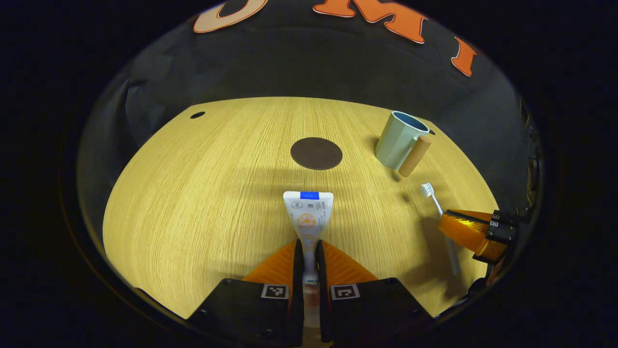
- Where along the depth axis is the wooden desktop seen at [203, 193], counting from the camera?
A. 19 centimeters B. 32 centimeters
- A. 19 centimeters
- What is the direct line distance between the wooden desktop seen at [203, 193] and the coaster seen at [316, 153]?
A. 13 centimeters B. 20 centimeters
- B. 20 centimeters
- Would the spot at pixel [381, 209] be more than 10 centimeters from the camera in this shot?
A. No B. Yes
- B. Yes
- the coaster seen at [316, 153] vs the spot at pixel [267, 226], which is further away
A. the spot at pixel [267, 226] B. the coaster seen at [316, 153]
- B. the coaster seen at [316, 153]
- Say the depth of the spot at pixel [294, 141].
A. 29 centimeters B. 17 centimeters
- A. 29 centimeters
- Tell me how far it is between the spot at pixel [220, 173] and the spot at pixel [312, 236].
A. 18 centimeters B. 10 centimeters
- A. 18 centimeters
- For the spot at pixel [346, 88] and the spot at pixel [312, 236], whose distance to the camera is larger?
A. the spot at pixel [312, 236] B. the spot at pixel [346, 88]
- B. the spot at pixel [346, 88]
